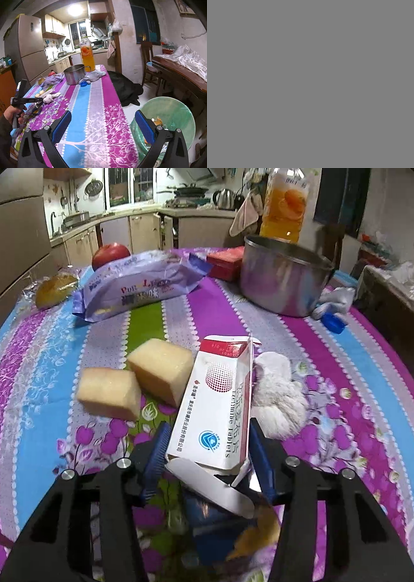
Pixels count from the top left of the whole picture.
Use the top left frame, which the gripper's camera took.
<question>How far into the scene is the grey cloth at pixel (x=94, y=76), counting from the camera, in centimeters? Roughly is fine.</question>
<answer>Around 45 centimeters.</answer>
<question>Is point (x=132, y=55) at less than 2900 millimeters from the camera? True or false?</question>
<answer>True.</answer>
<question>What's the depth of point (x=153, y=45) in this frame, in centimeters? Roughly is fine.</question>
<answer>Around 132 centimeters.</answer>
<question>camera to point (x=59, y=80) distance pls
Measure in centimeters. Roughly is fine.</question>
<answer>Around 52 centimeters.</answer>
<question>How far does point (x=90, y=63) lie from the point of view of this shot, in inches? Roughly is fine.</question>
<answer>Around 23 inches.</answer>
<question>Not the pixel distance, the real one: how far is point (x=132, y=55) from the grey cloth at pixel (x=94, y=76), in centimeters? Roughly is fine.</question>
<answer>Around 125 centimeters.</answer>
